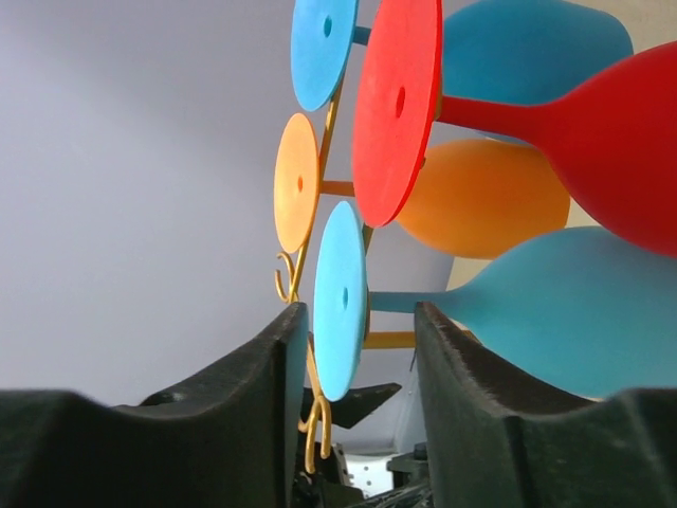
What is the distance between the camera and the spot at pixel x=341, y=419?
17.6 inches from the camera.
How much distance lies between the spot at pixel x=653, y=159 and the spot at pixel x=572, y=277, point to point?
I get 2.1 inches.
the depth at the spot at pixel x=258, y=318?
30.2 inches.
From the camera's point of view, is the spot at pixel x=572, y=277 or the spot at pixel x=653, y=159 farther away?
That's the spot at pixel x=572, y=277.
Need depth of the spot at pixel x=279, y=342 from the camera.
The camera is 4.1 inches from the spot at pixel x=279, y=342.
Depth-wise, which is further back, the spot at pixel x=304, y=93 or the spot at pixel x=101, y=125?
That's the spot at pixel x=101, y=125.
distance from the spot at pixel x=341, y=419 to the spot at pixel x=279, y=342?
Looks like 14.6 inches.
